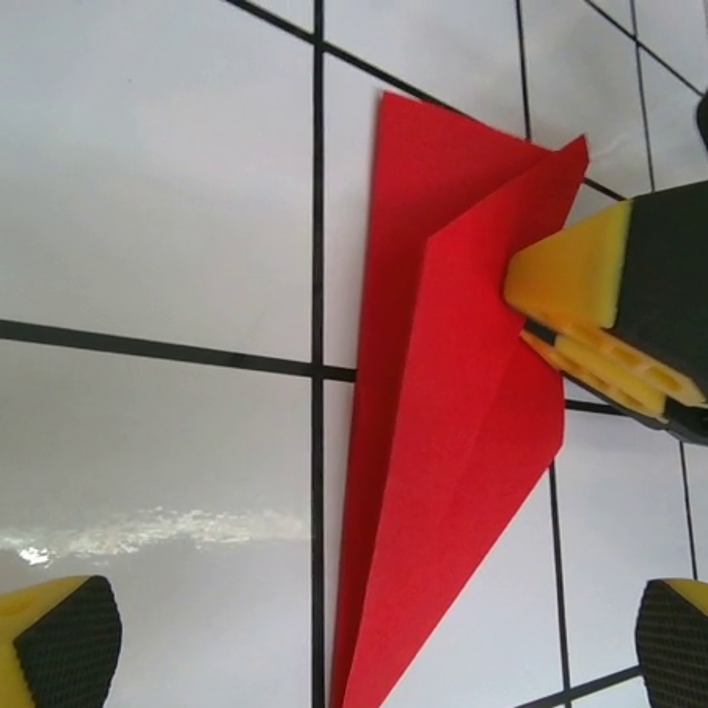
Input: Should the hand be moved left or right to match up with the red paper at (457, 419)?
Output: Right
